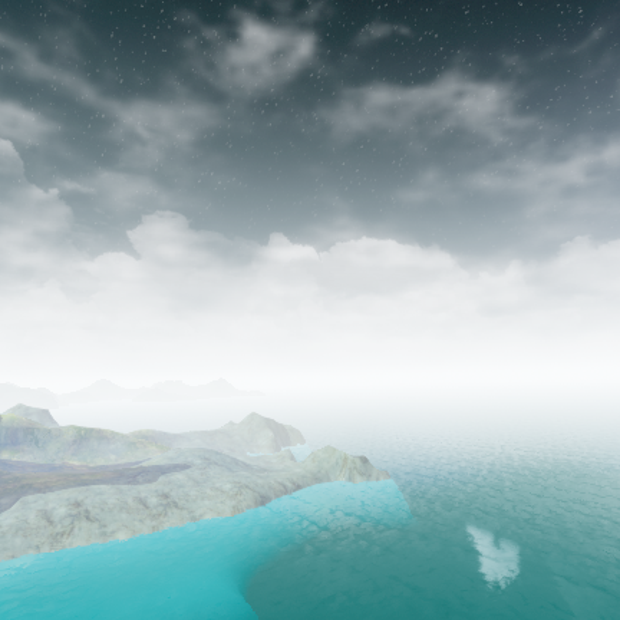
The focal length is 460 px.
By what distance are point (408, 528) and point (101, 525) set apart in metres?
32.7

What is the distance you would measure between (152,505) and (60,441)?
29953 mm

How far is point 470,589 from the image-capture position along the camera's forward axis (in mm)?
48567

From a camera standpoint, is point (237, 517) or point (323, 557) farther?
point (323, 557)

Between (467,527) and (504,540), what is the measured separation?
666 cm

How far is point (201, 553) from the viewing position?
135 ft

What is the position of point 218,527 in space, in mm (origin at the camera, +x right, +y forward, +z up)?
(-8034, 45306, -19564)

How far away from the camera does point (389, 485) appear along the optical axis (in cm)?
5974

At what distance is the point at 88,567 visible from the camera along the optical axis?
126ft

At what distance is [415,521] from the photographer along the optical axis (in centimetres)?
5707

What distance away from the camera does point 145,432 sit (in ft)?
276

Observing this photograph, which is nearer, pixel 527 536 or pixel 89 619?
pixel 89 619

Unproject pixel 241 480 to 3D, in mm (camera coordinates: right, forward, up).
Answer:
(-7158, 53682, -18357)

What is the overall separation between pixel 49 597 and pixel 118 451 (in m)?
36.0

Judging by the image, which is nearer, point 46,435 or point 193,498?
point 193,498

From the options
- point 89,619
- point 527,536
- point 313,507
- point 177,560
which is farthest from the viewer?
point 527,536

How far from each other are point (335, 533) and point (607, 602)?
28.5 metres

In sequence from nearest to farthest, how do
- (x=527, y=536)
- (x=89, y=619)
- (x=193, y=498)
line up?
1. (x=89, y=619)
2. (x=193, y=498)
3. (x=527, y=536)

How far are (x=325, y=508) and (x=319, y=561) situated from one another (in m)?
6.08

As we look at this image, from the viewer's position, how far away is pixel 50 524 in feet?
136

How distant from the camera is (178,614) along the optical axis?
32.7 m

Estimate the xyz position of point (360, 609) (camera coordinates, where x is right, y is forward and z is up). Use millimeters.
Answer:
(5281, 48153, -28740)

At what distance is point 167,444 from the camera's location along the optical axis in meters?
83.4
